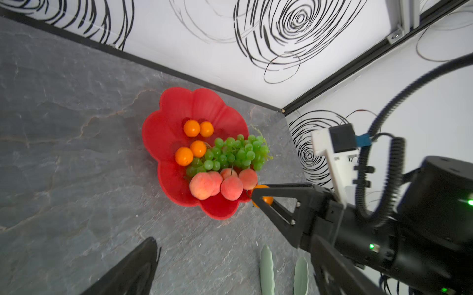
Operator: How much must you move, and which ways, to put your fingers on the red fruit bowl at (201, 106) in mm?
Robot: The arm brings its fingertips to the red fruit bowl by translating the gripper 71 mm left, 4 mm up and 308 mm forward.
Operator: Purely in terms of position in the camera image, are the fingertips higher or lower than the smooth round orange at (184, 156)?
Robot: In the camera image, the fingertips appear lower than the smooth round orange at (184, 156).
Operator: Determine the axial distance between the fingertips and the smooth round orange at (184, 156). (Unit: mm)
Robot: The axial distance from the jaws to the smooth round orange at (184, 156) is 203 mm.
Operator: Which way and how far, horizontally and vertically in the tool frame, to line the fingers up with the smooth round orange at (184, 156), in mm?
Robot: The alignment correction needed for the smooth round orange at (184, 156) in the end effector's frame is 88 mm left and 57 mm down.
